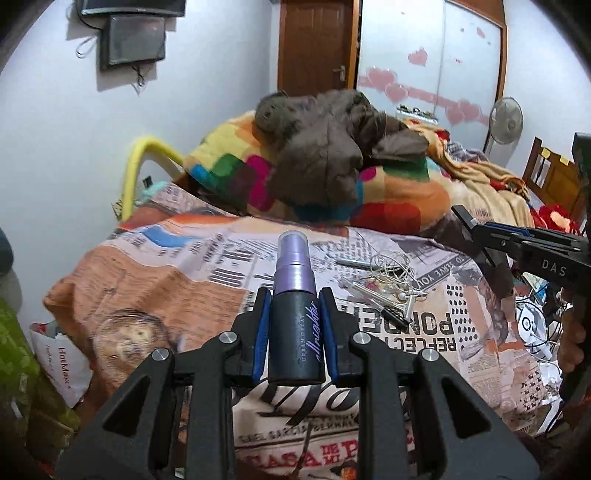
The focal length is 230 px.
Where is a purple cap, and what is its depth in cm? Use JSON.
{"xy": [293, 277], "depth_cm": 11.4}
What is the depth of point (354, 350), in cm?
7.2
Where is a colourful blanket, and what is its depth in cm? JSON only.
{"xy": [388, 192], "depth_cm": 49.7}
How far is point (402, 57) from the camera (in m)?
1.349
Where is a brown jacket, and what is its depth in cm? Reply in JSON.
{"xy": [325, 147], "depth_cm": 40.7}
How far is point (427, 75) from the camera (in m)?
1.374
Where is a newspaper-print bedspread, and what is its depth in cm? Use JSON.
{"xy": [166, 280], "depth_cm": 31.0}
